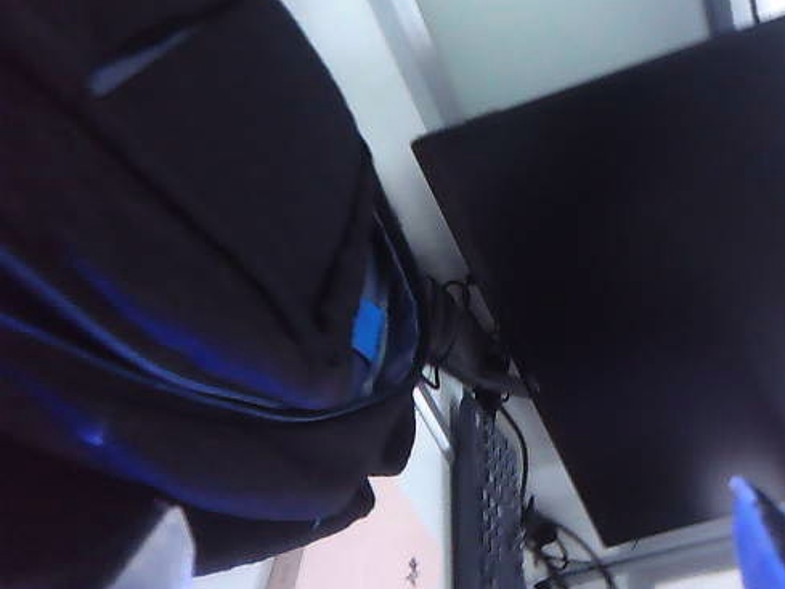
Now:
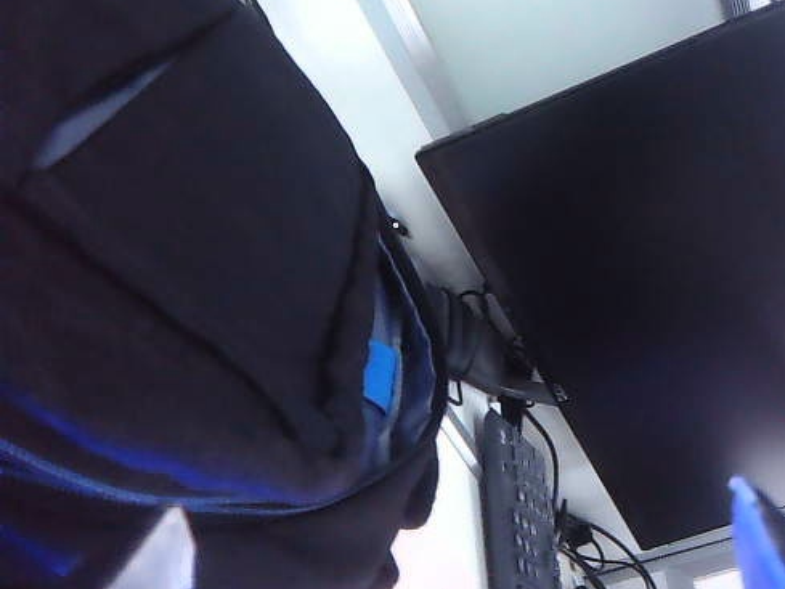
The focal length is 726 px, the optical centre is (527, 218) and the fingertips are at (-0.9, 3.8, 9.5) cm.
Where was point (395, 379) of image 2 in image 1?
[381, 335]
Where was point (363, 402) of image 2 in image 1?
[351, 347]
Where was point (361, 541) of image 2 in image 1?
[344, 459]
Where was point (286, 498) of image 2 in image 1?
[285, 393]
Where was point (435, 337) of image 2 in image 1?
[421, 300]
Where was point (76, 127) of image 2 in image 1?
[117, 70]
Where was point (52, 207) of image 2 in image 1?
[104, 124]
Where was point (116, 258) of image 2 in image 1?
[156, 171]
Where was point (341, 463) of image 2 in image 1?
[335, 370]
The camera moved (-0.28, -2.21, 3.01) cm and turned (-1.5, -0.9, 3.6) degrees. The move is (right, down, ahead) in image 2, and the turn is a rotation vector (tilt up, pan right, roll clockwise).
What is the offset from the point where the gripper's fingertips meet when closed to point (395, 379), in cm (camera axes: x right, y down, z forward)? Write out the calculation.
In image 1: (381, 335)
Lens distortion: small
With the camera's turn undone = (381, 335) rotated by (1.5, 0.9, -3.6) degrees = (400, 324)
Parallax in y = 324 − 379 = -55 px
Pixels from centre = 324 − 218 = 106 px
Depth = (focal length × move down − pixels from centre × move ahead) ÷ parallax = (726 × (-2.21) − 106 × 3.01) ÷ (-55) = (-1604.46 − 319.06) ÷ (-55) = -1923.52 ÷ (-55) = 35.0 cm
Right of the camera = (x − centre x) × depth ÷ focal length = (395 − 527) × 35.0 ÷ 726 = -6.4 cm
Down from the camera = (y − centre y) × depth ÷ focal length = (379 − 218) × 35.0 ÷ 726 = 7.8 cm
From the fingertips = (right, down, depth) − fingertips = (-6.4, 7.8, 35.0) − (-0.9, 3.8, 9.5) = (-5.5, 4.0, 25.5) cm
Would closing now pinch that exact spot? no
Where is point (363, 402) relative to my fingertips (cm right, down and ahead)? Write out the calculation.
In image 1: (351, 347)
Lens distortion: small
With the camera's turn undone = (351, 347) rotated by (1.5, 0.9, -3.6) degrees = (372, 337)
Parallax in y = 337 − 402 = -65 px
Pixels from centre = 337 − 218 = 119 px
Depth = (focal length × move down − pixels from centre × move ahead) ÷ parallax = (726 × (-2.21) − 119 × 3.01) ÷ (-65) = (-1604.46 − 358.19) ÷ (-65) = -1962.65 ÷ (-65) = 30.2 cm
Right of the camera = (x − centre x) × depth ÷ focal length = (363 − 527) × 30.2 ÷ 726 = -6.8 cm
Down from the camera = (y − centre y) × depth ÷ focal length = (402 − 218) × 30.2 ÷ 726 = 7.7 cm
From the fingertips = (right, down, depth) − fingertips = (-6.8, 7.7, 30.2) − (-0.9, 3.8, 9.5) = (-5.9, 3.9, 20.7) cm
Would closing now pinch that exact spot? no
